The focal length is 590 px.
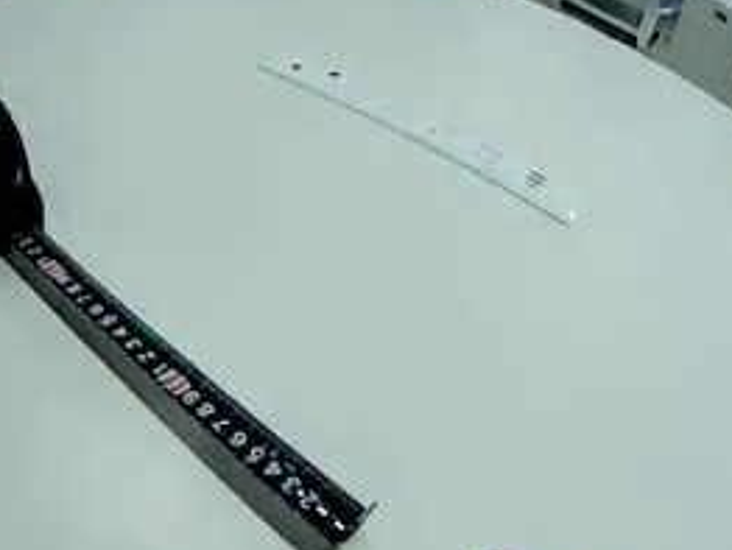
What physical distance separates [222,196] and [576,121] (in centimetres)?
38.7

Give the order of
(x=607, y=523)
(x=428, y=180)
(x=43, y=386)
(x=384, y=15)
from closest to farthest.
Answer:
(x=43, y=386), (x=607, y=523), (x=428, y=180), (x=384, y=15)

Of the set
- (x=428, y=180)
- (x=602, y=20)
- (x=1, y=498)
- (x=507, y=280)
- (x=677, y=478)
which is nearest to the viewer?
(x=1, y=498)

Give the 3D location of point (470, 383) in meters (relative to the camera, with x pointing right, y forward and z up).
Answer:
(0.056, 0.300, -0.055)

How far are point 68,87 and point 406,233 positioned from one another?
300 mm

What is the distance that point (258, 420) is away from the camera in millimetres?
242

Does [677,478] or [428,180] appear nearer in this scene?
[677,478]

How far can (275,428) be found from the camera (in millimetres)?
256

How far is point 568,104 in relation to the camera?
593mm

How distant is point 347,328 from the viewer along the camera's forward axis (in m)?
0.307

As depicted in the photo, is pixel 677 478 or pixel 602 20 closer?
pixel 677 478

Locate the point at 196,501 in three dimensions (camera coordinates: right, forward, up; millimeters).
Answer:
(-66, 222, -93)

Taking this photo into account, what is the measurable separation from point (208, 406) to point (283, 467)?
0.043 metres

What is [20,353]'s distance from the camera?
9.75 inches

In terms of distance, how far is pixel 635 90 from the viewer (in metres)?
0.694

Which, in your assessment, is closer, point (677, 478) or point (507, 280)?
point (677, 478)

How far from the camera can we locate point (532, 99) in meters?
0.574

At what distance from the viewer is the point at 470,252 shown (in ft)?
1.228

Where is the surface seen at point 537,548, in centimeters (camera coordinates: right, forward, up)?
(8.5, 24.3, -12.0)

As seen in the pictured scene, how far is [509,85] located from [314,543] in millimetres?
510

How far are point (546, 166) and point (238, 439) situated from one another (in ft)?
1.174

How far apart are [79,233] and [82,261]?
24mm

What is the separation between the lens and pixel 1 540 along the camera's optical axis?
0.185 m
